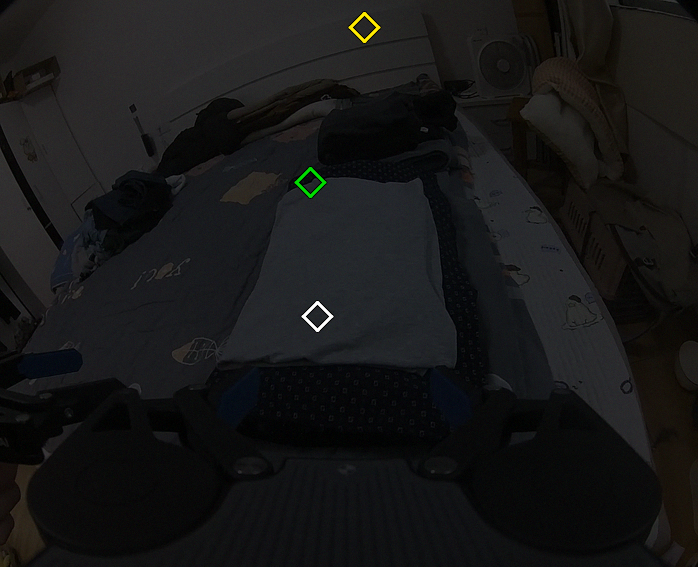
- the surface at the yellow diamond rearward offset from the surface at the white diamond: 89.4 cm
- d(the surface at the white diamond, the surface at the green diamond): 26.6 cm
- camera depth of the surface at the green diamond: 48.1 cm
